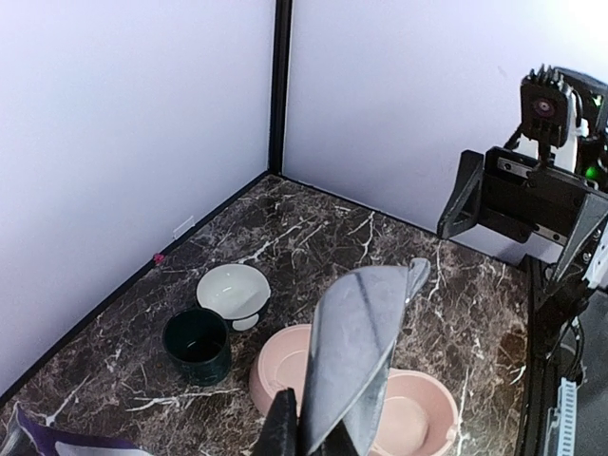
The camera sees pixel (x=174, y=394) at a depth of 40.0 cm.
Comparing pixel (x=176, y=199) and pixel (x=168, y=374), the more distant object is pixel (x=176, y=199).
Going straight from pixel (x=224, y=71) to pixel (x=174, y=394) covers 59.3 cm.
